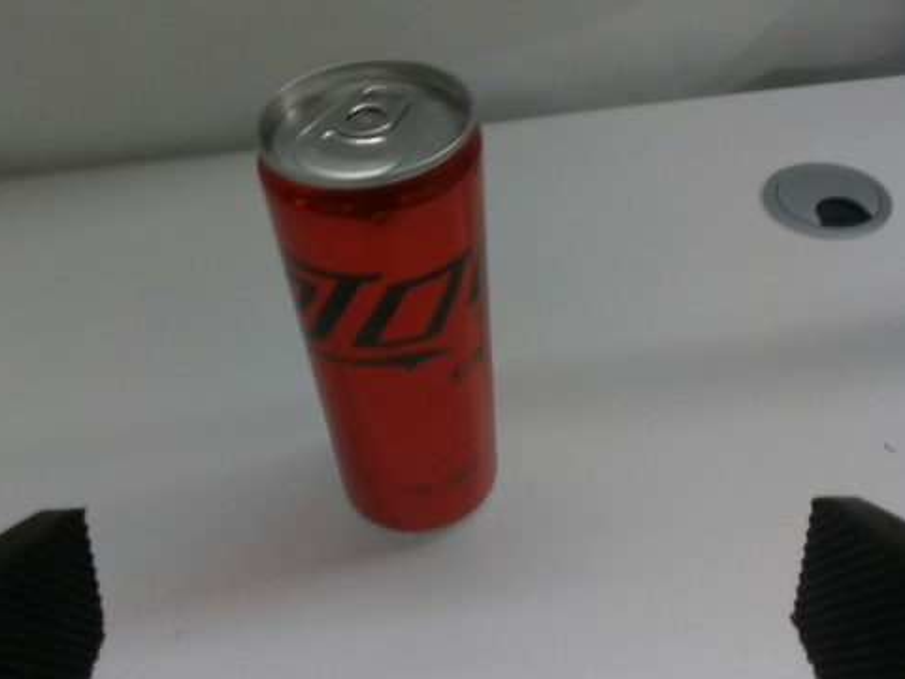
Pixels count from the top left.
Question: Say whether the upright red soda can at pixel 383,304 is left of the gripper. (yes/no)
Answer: Yes

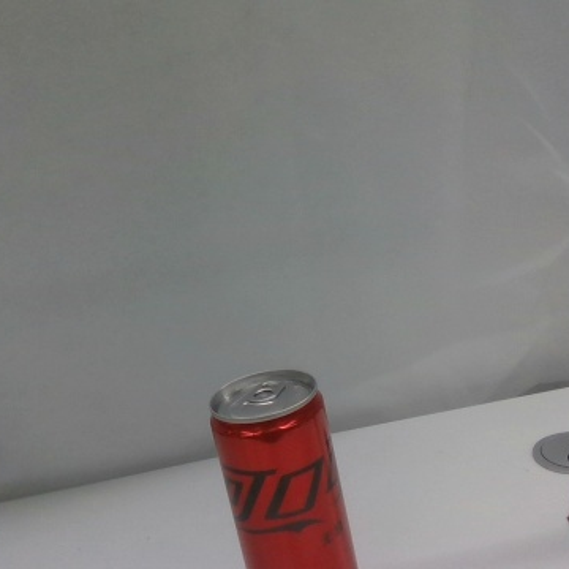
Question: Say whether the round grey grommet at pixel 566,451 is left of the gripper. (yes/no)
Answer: No

